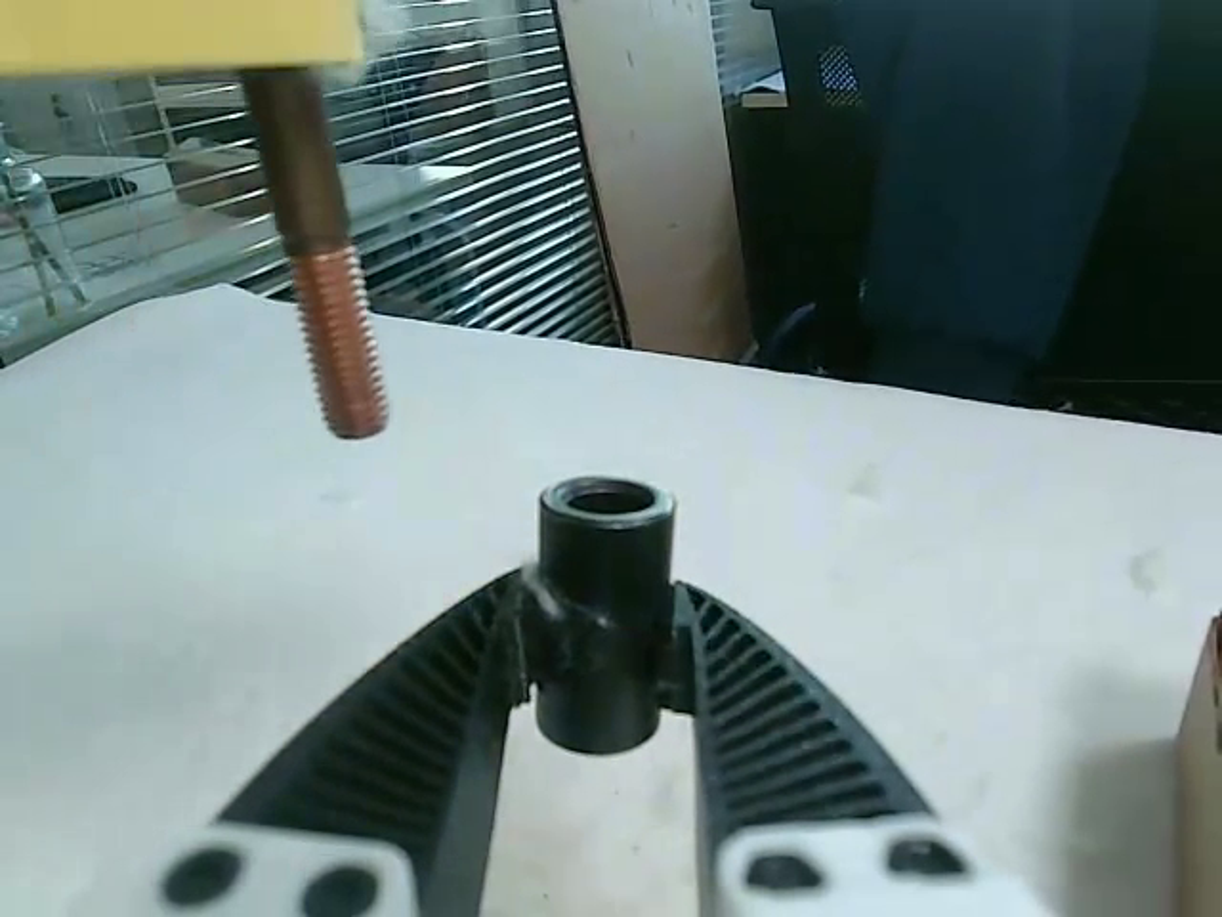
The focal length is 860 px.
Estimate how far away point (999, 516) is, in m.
0.344
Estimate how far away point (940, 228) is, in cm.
43.7
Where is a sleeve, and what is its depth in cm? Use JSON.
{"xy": [606, 595], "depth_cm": 12.7}
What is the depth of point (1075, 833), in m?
0.226
